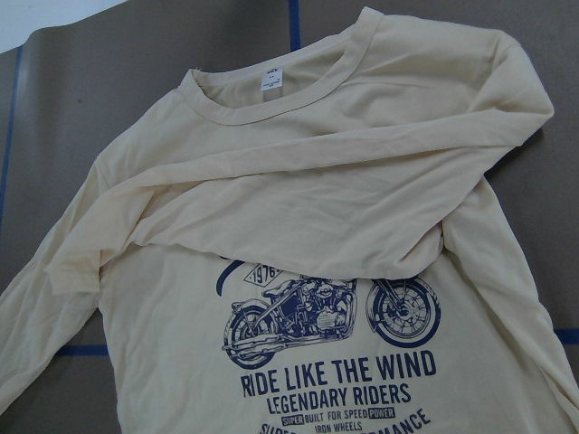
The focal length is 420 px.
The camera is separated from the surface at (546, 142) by 29.6 centimeters.
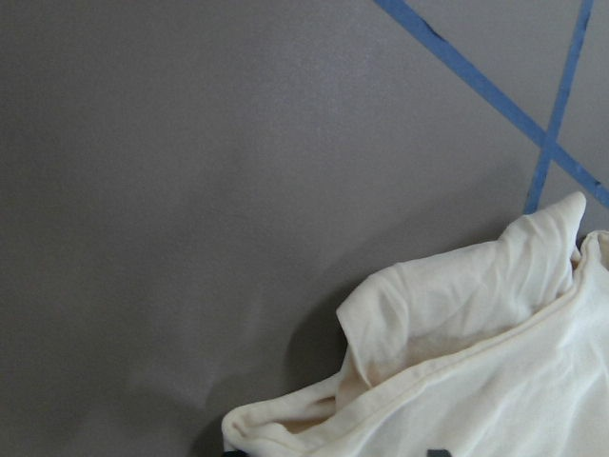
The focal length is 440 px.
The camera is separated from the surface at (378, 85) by 17.9 centimeters.
